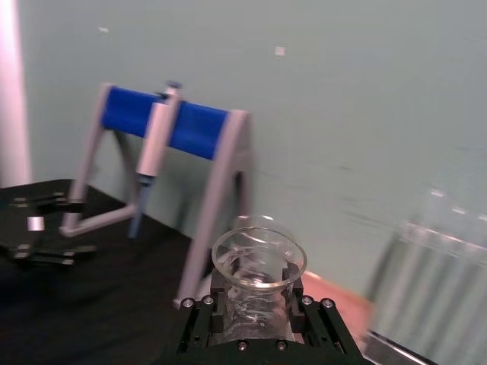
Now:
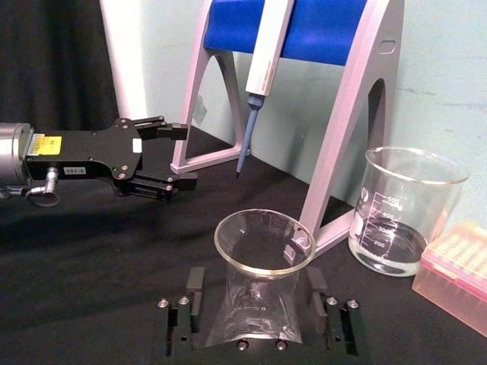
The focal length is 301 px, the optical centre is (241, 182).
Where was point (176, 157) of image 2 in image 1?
[68, 220]
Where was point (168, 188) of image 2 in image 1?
[68, 262]
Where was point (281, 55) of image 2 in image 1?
[169, 145]
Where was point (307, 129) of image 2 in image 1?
[193, 194]
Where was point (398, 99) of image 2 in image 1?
[256, 178]
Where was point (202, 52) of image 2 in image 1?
[98, 127]
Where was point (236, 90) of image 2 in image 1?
[130, 157]
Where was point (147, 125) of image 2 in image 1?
[46, 201]
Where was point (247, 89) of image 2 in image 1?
[139, 171]
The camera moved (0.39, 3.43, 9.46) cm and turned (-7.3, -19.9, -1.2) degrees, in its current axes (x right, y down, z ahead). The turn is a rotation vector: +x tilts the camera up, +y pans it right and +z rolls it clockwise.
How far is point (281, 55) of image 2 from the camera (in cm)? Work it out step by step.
Match in image 1: (169, 145)
Lens distortion: small
Corrected for the turn = (169, 145) rotated by (7.3, 19.9, 1.2) degrees = (276, 106)
Parallax in y = 106 − 55 = 51 px
Pixels from centre = 106 − 182 = -76 px
Depth = (focal length × move down − pixels from centre × move ahead) / parallax = (301 × 3.43 − (-76) × 9.46) / 51 = (1032.43 − (-718.96)) / 51 = 1751.39 / 51 = 34.3 cm
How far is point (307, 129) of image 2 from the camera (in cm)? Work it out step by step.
Match in image 1: (193, 194)
Lens distortion: small
Corrected for the turn = (193, 194) rotated by (7.3, 19.9, 1.2) degrees = (299, 155)
Parallax in y = 155 − 129 = 26 px
Pixels from centre = 155 − 182 = -27 px
Depth = (focal length × move down − pixels from centre × move ahead) / parallax = (301 × 3.43 − (-27) × 9.46) / 26 = (1032.43 − (-255.42)) / 26 = 1287.85 / 26 = 49.5 cm
